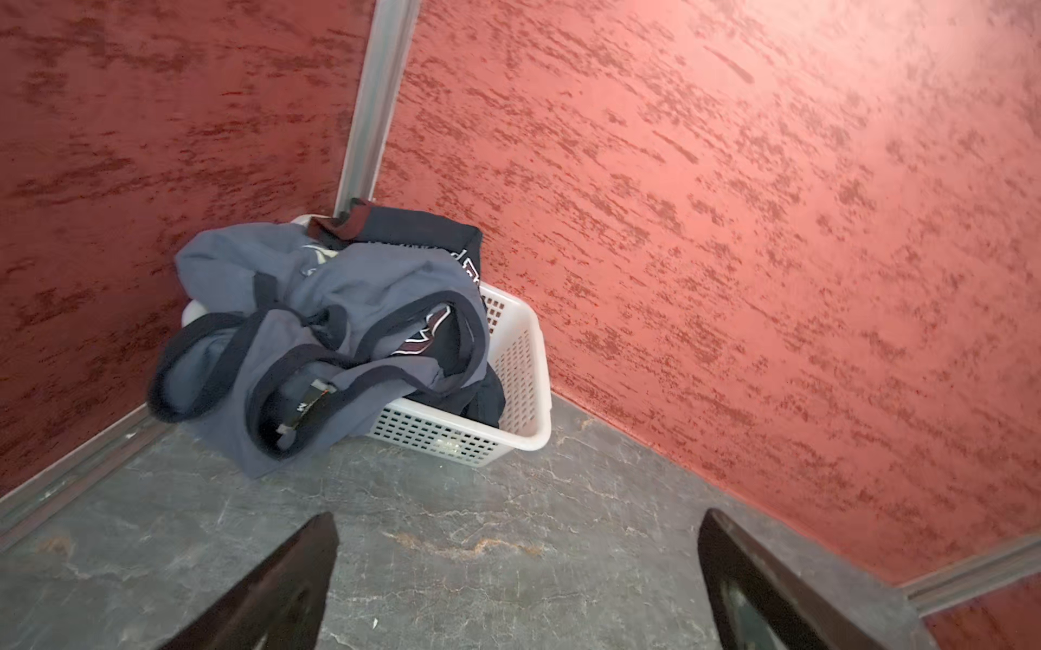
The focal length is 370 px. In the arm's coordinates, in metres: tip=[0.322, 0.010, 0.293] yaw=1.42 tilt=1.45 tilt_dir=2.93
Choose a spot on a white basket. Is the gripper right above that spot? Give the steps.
White basket: pixel (522, 359)
Going straight down, the gripper lands: below the image
Offset right in the image ≈ 0.118 m
Offset up in the image ≈ 0.347 m
Image right, in the arm's axes = (cos(yaw), sin(yaw)) = (cos(1.42), sin(1.42)) = (0.150, 0.989)
Image up, in the arm's axes = (-sin(yaw), cos(yaw)) = (-0.989, 0.150)
Move = offset right × image right + offset up × image up = 0.118 × (0.150, 0.989) + 0.347 × (-0.989, 0.150) = (-0.325, 0.169) m
Target = tip + move = (0.322, 0.010) + (-0.325, 0.169) = (-0.003, 0.179) m
Distance to move = √((-0.325)² + 0.169²) = 0.366 m
Lined up (within 0.02 m)? 0.366 ≥ 0.02, so no
